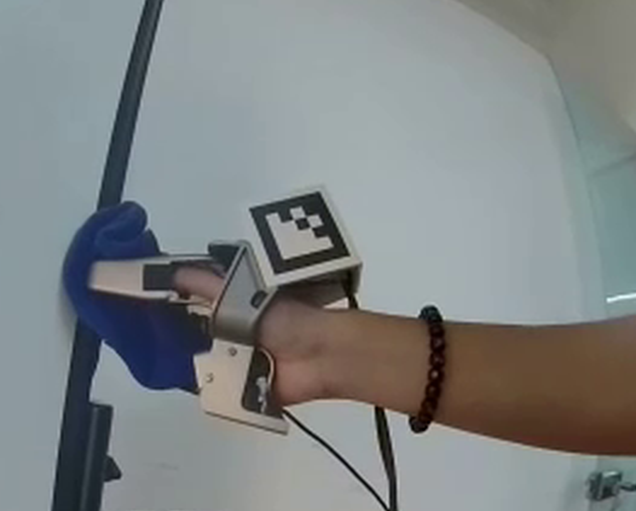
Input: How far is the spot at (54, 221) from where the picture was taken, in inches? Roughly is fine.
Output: 9 in.
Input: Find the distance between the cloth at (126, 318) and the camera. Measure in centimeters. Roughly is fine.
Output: 24 cm.
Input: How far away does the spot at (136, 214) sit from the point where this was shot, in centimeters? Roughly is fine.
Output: 26 cm.
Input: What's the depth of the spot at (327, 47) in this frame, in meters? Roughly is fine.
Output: 0.98 m.
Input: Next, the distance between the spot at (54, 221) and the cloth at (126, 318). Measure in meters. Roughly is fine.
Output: 0.10 m.
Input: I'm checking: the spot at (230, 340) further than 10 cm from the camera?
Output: Yes.
